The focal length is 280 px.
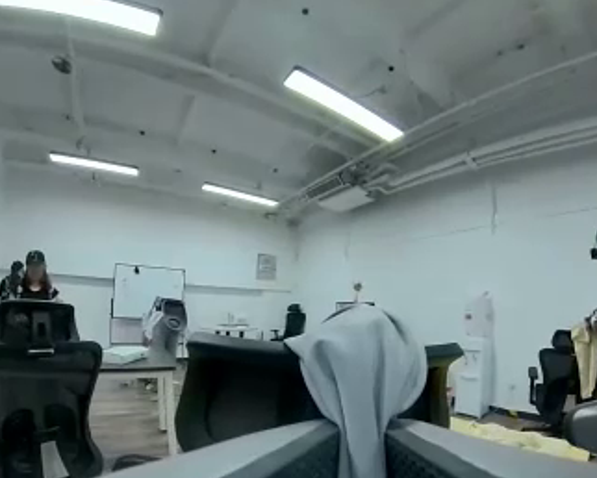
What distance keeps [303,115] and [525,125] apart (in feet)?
8.746

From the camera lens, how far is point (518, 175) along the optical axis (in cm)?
268.0

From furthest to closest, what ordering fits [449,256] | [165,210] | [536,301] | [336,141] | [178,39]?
[165,210] → [336,141] → [449,256] → [178,39] → [536,301]

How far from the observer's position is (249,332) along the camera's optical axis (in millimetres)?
5352

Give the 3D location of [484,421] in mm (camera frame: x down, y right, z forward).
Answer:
(1958, 1953, 2186)

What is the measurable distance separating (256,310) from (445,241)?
3.905m

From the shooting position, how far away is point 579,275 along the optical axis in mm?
1937

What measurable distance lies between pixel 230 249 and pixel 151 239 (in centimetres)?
149.4

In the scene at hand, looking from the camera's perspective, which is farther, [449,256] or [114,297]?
[114,297]

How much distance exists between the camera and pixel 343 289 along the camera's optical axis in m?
4.824

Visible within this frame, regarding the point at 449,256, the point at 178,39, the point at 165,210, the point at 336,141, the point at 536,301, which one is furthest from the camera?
the point at 165,210

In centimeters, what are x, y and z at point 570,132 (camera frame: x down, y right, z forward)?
(-110.2, 241.7, 180.8)

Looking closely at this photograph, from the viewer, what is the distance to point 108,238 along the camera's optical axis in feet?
14.839

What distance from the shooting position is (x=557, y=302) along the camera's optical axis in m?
2.074

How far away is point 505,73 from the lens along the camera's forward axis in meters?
2.477

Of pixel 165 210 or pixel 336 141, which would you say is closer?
pixel 336 141

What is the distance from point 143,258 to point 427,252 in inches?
182.94

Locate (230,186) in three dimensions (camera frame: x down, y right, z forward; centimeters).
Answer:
(-91.2, -116.8, 489.8)

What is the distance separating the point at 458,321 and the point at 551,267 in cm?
128.2

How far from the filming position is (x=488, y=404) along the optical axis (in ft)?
7.865

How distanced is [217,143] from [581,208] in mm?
4894

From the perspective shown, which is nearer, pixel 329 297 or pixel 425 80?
pixel 425 80

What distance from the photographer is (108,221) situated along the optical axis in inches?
179.38
